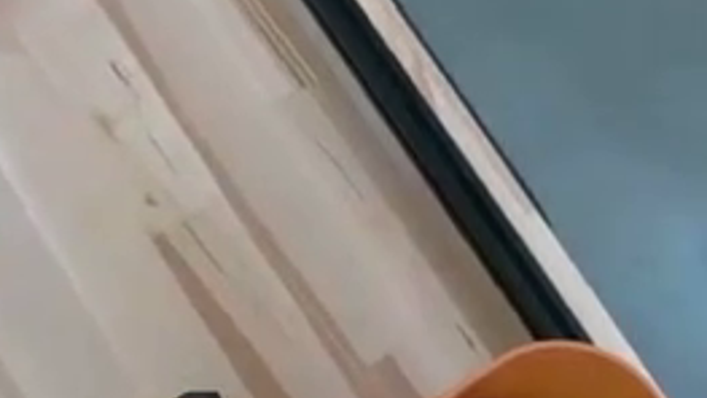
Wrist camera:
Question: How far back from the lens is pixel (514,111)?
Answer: 1.498 metres, roughly.

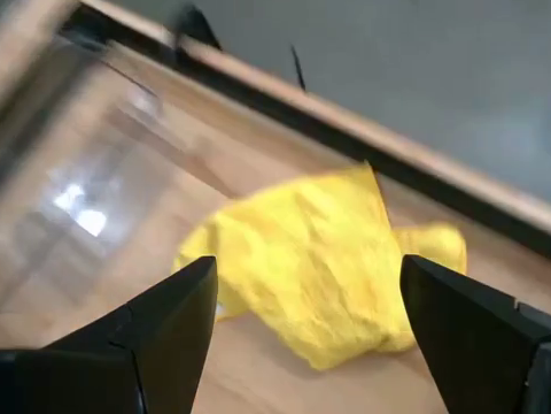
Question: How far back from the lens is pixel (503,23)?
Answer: 1.328 metres, roughly.

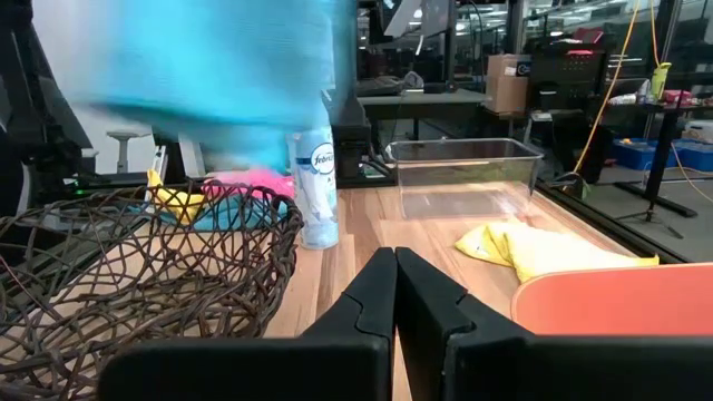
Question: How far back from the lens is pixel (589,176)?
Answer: 3.083 metres, roughly.

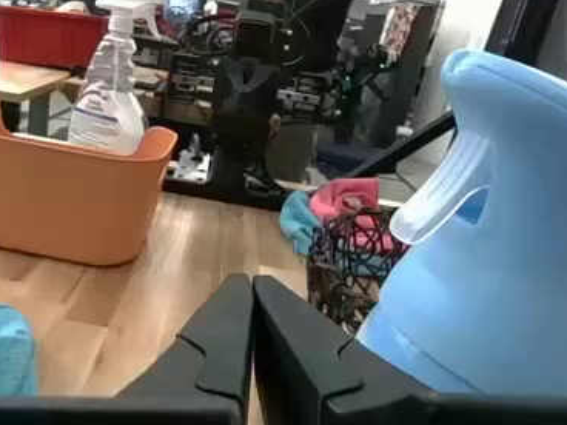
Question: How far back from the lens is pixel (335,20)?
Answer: 0.630 metres, roughly.

